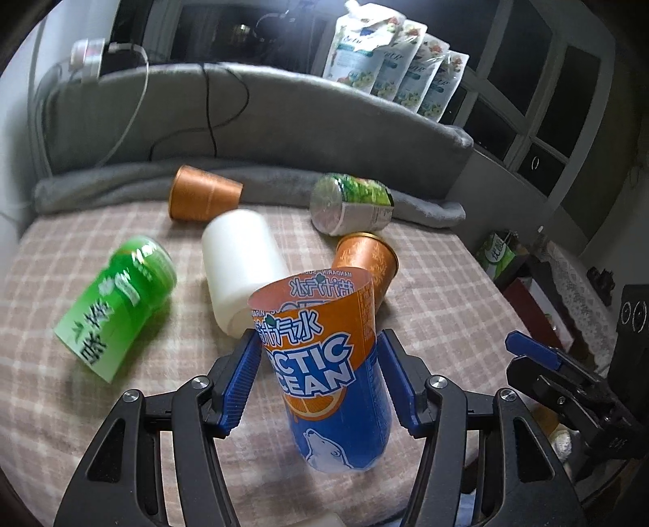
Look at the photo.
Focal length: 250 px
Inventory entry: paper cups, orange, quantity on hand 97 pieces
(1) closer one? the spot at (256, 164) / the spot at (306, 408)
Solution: spot at (306, 408)
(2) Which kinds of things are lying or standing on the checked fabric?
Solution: Cups and cans or jar-like containers
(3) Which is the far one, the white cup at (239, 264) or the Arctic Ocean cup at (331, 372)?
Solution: white cup
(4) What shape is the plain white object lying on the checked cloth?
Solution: It is roughly cylindrical.
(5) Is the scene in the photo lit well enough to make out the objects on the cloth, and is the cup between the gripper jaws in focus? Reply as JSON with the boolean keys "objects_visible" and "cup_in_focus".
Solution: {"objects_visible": true, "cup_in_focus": true}
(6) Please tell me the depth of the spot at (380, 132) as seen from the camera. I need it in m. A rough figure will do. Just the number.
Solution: 0.37
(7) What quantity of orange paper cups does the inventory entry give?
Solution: The entry gives 97 pieces on hand.
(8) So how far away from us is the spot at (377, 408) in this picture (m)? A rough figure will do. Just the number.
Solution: 0.10
